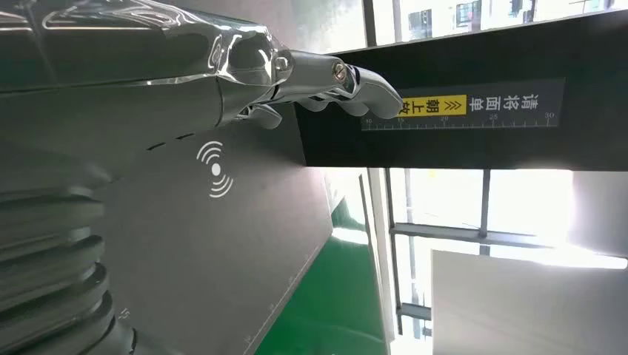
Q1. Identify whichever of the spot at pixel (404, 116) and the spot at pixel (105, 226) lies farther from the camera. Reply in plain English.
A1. Checking the spot at pixel (404, 116) against the spot at pixel (105, 226), the farther from the camera turns out to be the spot at pixel (404, 116).

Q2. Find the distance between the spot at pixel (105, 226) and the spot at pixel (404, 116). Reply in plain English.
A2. The distance separating the spot at pixel (105, 226) and the spot at pixel (404, 116) is roughly 24.6 centimetres.

